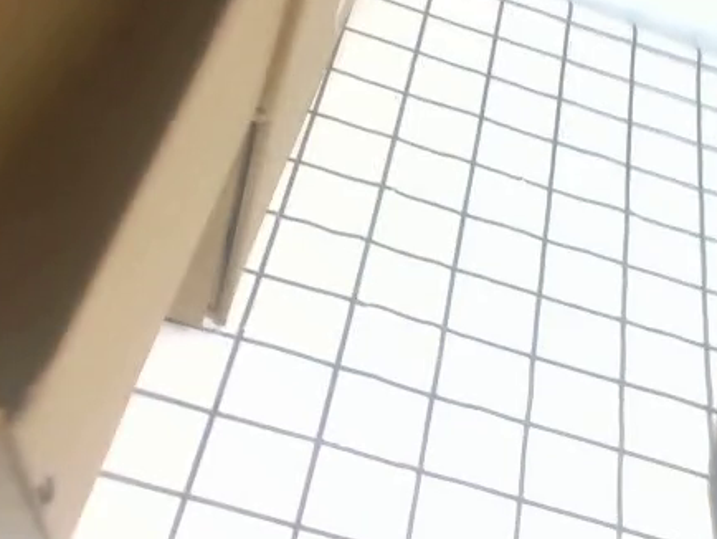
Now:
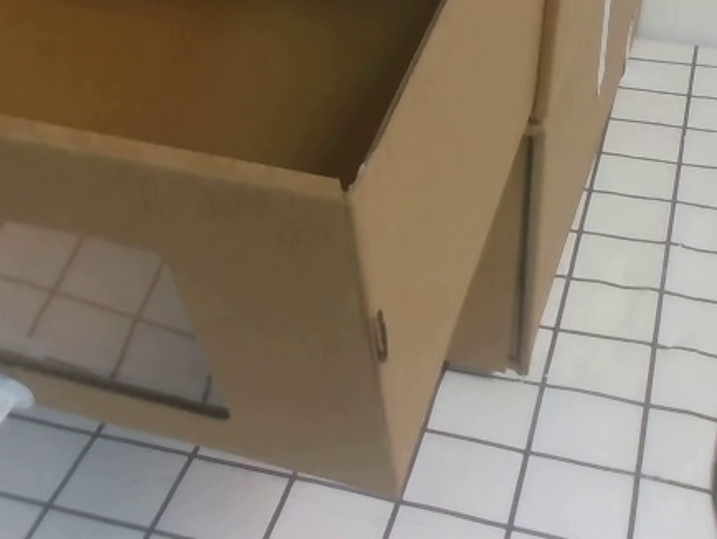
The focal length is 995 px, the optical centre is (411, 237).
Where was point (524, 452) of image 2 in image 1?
[211, 412]
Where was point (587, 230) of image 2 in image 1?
[305, 161]
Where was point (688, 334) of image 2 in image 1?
[386, 291]
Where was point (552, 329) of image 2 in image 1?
[256, 274]
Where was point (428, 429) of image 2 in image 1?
hidden
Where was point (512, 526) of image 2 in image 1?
[188, 495]
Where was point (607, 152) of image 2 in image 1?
[337, 70]
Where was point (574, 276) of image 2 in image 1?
[285, 214]
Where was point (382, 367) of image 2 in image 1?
[50, 510]
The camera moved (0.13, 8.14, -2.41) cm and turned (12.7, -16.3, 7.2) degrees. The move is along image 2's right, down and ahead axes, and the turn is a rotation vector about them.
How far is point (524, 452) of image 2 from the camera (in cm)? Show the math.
Match in image 1: (211, 412)
Lens distortion: small
Corrected for the turn = (211, 412) rotated by (-12.7, 16.3, -7.2) degrees = (533, 657)
Disparity in y = 657 - 452 = 205 px
Pixels from centre = 657 - 237 = 420 px
Depth = (focal length × move down - pixels from centre × move ahead) / disparity = (995 × 8.14 - 420 × (-2.41)) / 205 = (8099.3 - (-1012.2)) / 205 = 9111.5 / 205 = 44.4 cm
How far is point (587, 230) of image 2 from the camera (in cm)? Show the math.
Match in image 1: (305, 161)
Lens distortion: small
Corrected for the turn = (305, 161) rotated by (-12.7, 16.3, -7.2) degrees = (596, 380)
Disparity in y = 380 - 230 = 150 px
Pixels from centre = 380 - 237 = 143 px
Depth = (focal length × move down - pixels from centre × move ahead) / disparity = (995 × 8.14 - 143 × (-2.41)) / 150 = (8099.3 - (-344.63)) / 150 = 8443.93 / 150 = 56.3 cm
